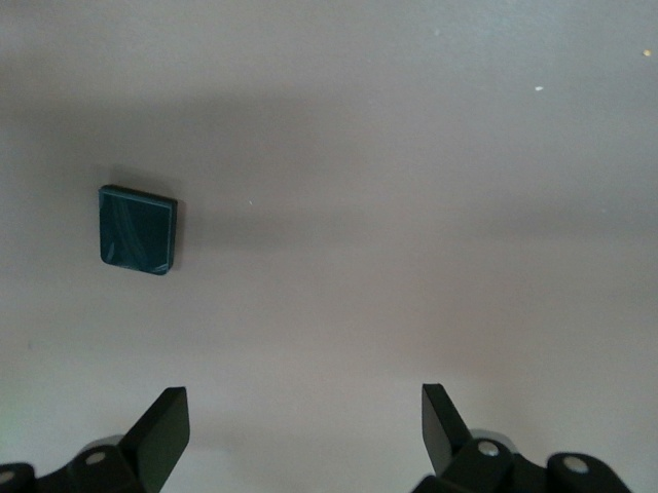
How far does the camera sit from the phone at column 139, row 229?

That's 39.4 cm.

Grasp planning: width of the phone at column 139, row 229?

Probably around 7.7 cm.

